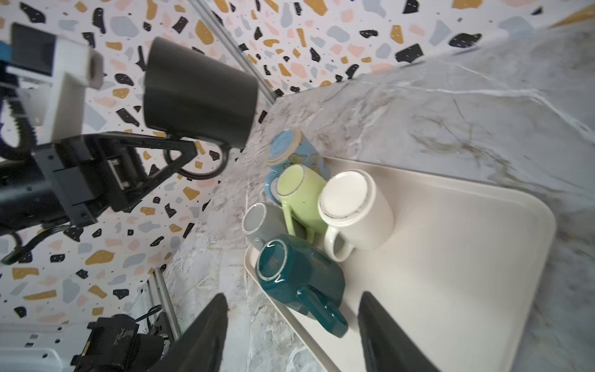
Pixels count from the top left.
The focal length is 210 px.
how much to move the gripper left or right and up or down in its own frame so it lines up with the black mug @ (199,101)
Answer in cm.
left by 8.9 cm; up by 6.6 cm
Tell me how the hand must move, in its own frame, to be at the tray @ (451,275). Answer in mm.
right by 172 mm; down by 98 mm; forward by 102 mm
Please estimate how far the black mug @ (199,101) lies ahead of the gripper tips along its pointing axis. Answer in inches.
~5.6 in
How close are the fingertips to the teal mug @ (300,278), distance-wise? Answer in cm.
~14.9 cm
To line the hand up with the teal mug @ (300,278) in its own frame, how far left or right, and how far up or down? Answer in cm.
right by 0.7 cm; down by 10.6 cm
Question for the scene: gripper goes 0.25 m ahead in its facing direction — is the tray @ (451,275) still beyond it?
no
